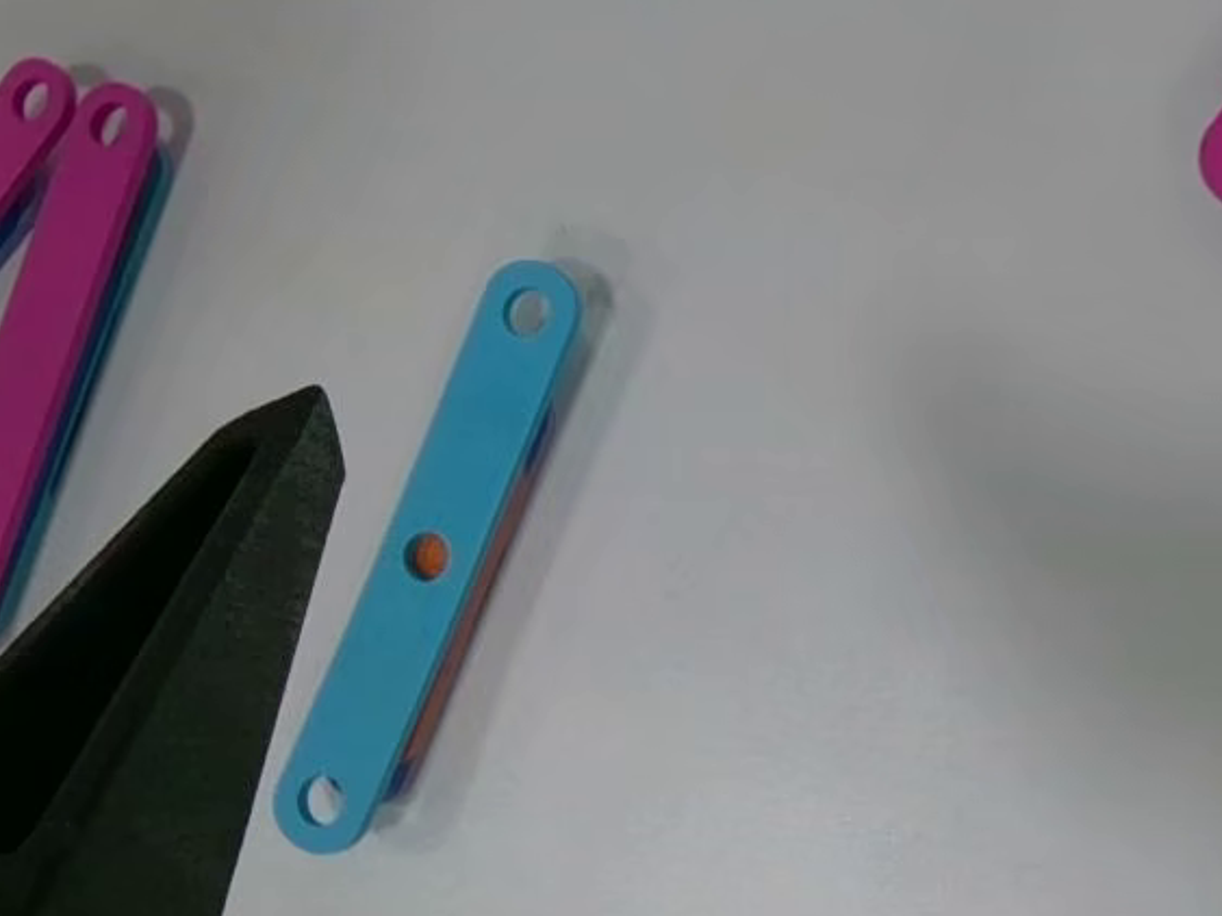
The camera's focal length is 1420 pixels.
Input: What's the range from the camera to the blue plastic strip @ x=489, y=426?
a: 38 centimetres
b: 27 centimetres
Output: b
